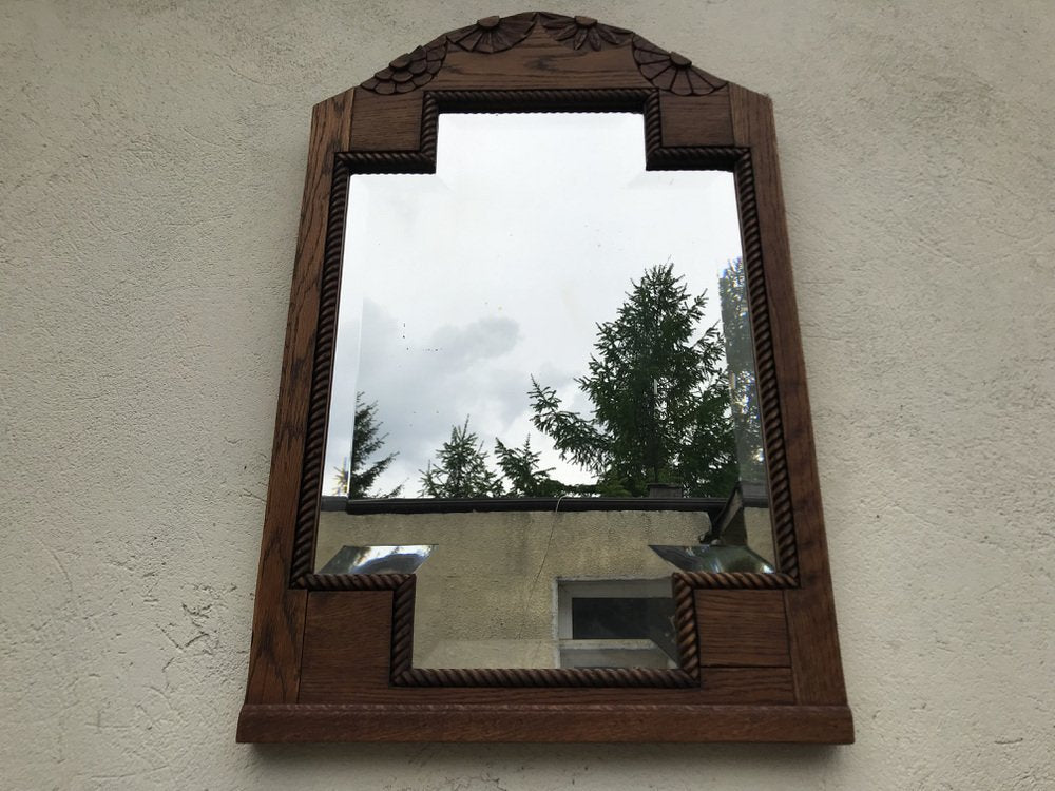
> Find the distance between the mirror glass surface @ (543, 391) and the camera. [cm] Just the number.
118.5
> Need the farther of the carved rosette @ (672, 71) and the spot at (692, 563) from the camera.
carved rosette @ (672, 71)
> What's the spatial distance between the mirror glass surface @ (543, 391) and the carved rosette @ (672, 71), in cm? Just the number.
46.4
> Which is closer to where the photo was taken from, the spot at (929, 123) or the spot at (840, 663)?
spot at (840, 663)
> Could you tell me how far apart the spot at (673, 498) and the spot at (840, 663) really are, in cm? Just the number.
24.6
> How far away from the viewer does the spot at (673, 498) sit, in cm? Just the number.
112.4
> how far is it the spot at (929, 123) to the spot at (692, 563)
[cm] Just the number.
70.2
